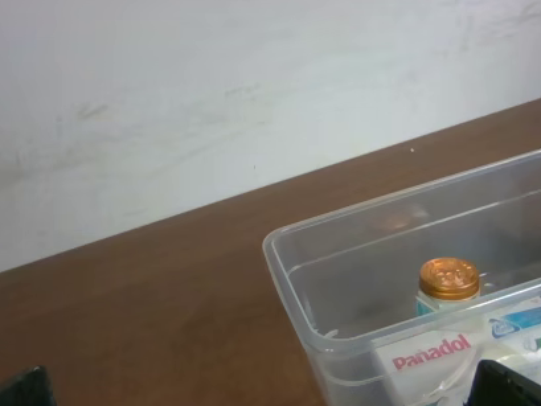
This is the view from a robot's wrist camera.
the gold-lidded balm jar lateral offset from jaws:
Right 5 inches.
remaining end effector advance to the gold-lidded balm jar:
7 inches.
